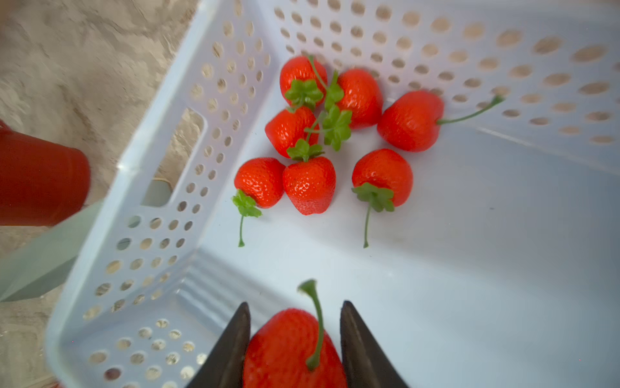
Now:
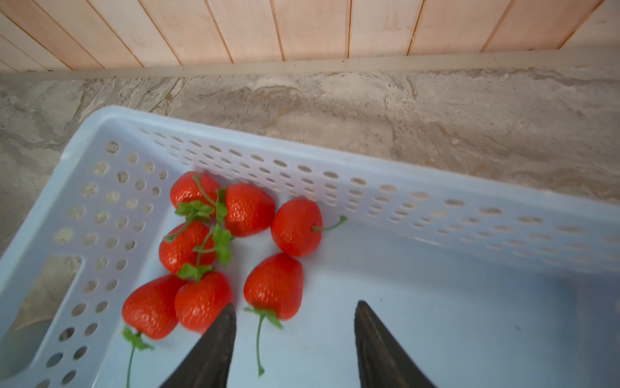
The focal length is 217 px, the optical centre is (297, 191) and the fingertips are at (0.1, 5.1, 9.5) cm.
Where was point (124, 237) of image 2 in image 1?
[233, 114]
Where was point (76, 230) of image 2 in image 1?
[205, 90]
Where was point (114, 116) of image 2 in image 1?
out of view
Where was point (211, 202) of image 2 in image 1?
[324, 86]
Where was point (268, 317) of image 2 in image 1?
[380, 200]
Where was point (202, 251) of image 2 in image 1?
[314, 132]
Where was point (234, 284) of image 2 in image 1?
[338, 173]
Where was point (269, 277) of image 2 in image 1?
[387, 161]
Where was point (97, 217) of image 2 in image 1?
[219, 83]
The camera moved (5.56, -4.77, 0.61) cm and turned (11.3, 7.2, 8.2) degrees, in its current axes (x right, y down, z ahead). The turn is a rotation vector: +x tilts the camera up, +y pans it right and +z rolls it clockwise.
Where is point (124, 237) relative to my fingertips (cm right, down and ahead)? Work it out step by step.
Match in image 1: (233, 114)
Lens distortion: small
Without the rotation = (233, 114) rotated by (-11.3, -7.2, -8.2) degrees = (198, 169)
Disparity in x = 198 - 124 = 74 px
Pixels from centre = 198 - 297 = -99 px
Depth = (focal length × move right - pixels from centre × move ahead) / disparity = (217 × 5.56 - (-99) × 0.61) / 74 = (1206.52 - (-60.39)) / 74 = 1266.91 / 74 = 17.1 cm
Right of the camera ≈ -13.6 cm
Down from the camera ≈ 3.4 cm
From the fingertips = (right, down, depth) - fingertips = (-13.6, 3.4, 17.1) - (0.1, 5.1, 9.5) = (-13.7, -1.7, 7.6) cm
Between the fingers? no
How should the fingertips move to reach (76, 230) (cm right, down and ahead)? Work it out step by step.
Match in image 1: (205, 90)
Lens distortion: small
Without the rotation = (205, 90) rotated by (-11.3, -7.2, -8.2) degrees = (167, 149)
Disparity in x = 167 - 76 = 91 px
Pixels from centre = 167 - 297 = -130 px
Depth = (focal length × move right - pixels from centre × move ahead) / disparity = (217 × 5.56 - (-130) × 0.61) / 91 = (1206.52 - (-79.3)) / 91 = 1285.82 / 91 = 14.1 cm
Right of the camera ≈ -14.4 cm
Down from the camera ≈ 2.4 cm
From the fingertips = (right, down, depth) - fingertips = (-14.4, 2.4, 14.1) - (0.1, 5.1, 9.5) = (-14.5, -2.7, 4.6) cm
Between the fingers? no
